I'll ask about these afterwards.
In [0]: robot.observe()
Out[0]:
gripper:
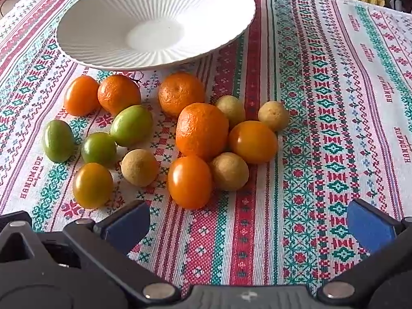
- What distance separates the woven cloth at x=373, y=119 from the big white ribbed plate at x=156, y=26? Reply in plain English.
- The estimated distance from the big white ribbed plate at x=156, y=26 to the woven cloth at x=373, y=119 is 9.9 in.
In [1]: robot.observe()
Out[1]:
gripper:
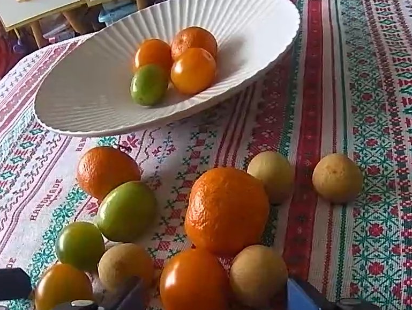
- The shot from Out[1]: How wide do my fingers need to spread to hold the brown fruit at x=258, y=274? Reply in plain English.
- The width across the brown fruit at x=258, y=274 works out to 1.0 in.
